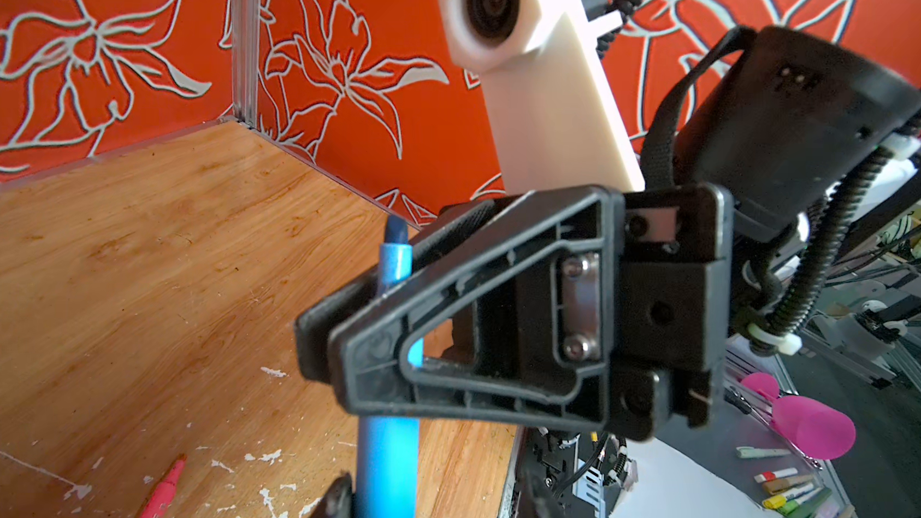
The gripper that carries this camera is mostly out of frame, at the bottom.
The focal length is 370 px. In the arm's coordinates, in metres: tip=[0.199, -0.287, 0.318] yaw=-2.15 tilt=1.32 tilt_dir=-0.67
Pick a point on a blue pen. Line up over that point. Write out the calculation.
Blue pen: pixel (387, 480)
Where the gripper would land: below the picture
Offset right in the picture ≈ -0.014 m
Offset up in the picture ≈ -0.003 m
Picture right, in the arm's axes = (cos(yaw), sin(yaw)) = (cos(-2.15), sin(-2.15)) = (-0.547, -0.837)
Picture up, in the arm's axes = (-sin(yaw), cos(yaw)) = (0.837, -0.547)
Move = offset right * picture right + offset up * picture up = -0.014 * (-0.547, -0.837) + (-0.003) * (0.837, -0.547) = (0.005, 0.013) m
New position = tip + move = (0.199, -0.287) + (0.005, 0.013) = (0.204, -0.274) m
Length of the move = sqrt(0.005^2 + 0.013^2) = 0.014 m
Lined up to begin with (within 0.02 m)? 0.014 < 0.02, so yes
